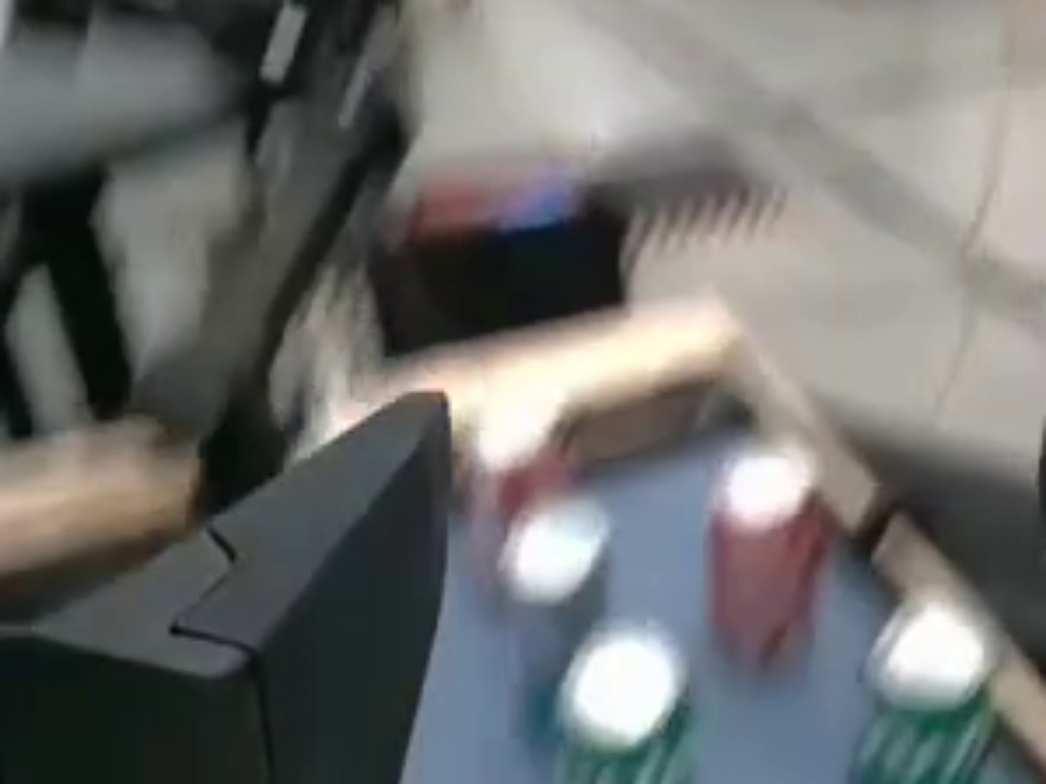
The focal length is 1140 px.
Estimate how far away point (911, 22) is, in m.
4.465
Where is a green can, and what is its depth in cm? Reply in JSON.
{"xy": [932, 733], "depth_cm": 52.1}
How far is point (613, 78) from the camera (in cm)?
396.2
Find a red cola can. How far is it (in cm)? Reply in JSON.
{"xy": [519, 460], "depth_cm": 67.4}
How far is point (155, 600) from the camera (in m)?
0.066
